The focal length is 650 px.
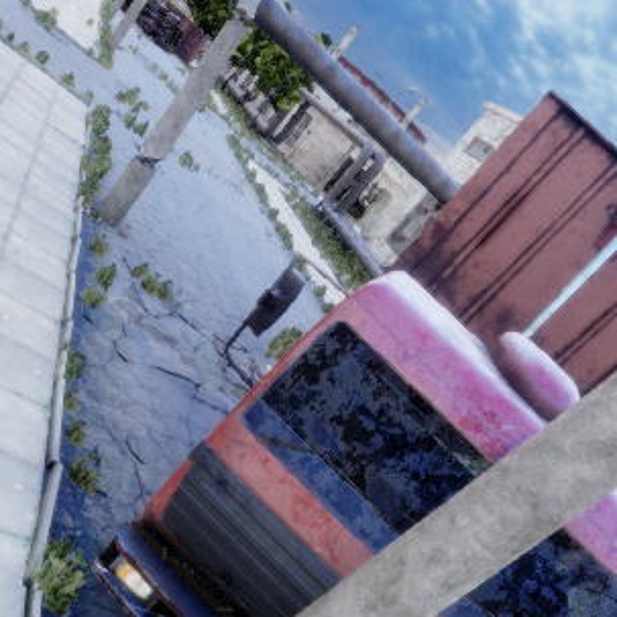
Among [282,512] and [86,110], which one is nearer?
[282,512]

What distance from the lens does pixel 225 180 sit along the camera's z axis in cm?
2798

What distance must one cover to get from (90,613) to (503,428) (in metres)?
3.77

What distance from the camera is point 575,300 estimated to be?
7.12m

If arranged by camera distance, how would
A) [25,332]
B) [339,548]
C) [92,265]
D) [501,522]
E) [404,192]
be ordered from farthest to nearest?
[404,192] > [92,265] > [25,332] > [339,548] > [501,522]

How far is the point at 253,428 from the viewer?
4048 mm

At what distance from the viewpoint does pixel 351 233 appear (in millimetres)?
35129

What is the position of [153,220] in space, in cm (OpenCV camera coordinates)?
(-372, -199, 1599)

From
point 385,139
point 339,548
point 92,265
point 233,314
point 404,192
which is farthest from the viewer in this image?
point 404,192

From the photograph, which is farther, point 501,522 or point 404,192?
point 404,192

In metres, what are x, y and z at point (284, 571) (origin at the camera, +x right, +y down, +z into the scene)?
(-0.15, 1.65, 3.88)

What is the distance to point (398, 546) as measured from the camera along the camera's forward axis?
313 centimetres

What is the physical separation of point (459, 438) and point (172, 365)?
4.95m

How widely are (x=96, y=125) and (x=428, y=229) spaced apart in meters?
13.9

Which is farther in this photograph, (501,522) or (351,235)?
(351,235)

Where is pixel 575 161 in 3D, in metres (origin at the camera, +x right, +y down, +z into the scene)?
(2.70, -1.43, 6.97)

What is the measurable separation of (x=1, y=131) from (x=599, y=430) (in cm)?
1355

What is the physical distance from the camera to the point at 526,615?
5236 mm

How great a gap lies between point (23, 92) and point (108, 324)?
9771 mm

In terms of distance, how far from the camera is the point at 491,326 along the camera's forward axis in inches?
291

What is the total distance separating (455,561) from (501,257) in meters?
4.87

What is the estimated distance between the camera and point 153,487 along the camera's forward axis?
23.8ft

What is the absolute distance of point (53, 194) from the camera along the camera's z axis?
41.5 ft
